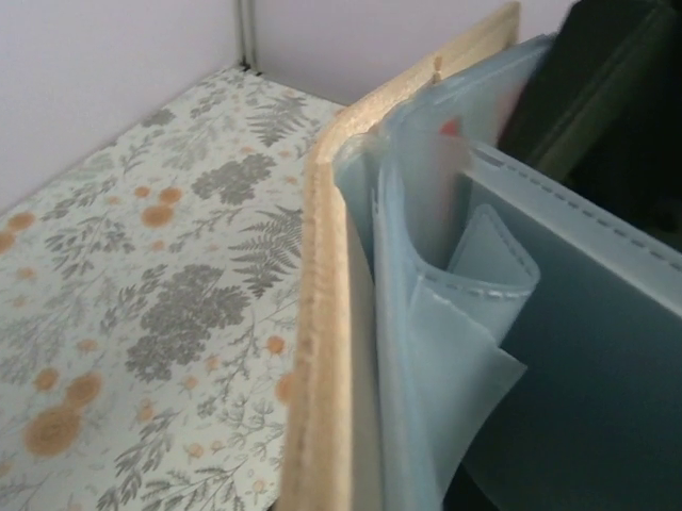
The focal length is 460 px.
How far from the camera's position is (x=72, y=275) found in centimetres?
55.1

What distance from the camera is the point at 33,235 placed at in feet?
1.921

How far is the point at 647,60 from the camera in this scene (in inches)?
3.95

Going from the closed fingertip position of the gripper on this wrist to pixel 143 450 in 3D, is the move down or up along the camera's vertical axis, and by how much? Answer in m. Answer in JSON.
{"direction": "down", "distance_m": 0.142}

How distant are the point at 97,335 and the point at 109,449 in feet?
0.411

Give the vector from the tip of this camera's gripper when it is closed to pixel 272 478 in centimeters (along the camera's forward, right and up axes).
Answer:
(32.3, -7.0, -16.6)

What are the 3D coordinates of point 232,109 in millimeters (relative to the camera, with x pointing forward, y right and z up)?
(793, -181, 248)

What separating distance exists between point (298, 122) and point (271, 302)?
36.5 centimetres

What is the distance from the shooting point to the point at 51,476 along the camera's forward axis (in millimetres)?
413

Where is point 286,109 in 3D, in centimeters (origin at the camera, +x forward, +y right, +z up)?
(80.1, -9.3, 25.2)

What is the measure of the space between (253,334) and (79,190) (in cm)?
33.4

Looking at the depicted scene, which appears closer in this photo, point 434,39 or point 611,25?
point 611,25

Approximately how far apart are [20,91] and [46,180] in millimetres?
123

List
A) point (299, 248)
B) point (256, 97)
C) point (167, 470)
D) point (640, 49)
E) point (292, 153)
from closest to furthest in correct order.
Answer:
1. point (640, 49)
2. point (167, 470)
3. point (299, 248)
4. point (292, 153)
5. point (256, 97)

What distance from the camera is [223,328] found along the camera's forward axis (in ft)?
1.693

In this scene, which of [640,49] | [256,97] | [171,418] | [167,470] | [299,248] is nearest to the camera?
[640,49]

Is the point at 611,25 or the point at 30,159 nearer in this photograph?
the point at 611,25

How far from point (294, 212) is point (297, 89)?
397 mm

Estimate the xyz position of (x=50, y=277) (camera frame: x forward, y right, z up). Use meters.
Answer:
(0.547, -0.329, -0.025)

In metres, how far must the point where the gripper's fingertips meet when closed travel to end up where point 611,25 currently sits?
0.101

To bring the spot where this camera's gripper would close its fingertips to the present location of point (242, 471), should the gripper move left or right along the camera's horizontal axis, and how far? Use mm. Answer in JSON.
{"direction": "left", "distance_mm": 97}

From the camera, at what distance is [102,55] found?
25.53 inches

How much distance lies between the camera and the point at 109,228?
60.0 centimetres

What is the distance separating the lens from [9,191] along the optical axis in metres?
0.605

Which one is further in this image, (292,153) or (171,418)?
(292,153)

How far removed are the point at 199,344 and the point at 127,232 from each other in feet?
0.643

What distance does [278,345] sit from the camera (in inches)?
19.93
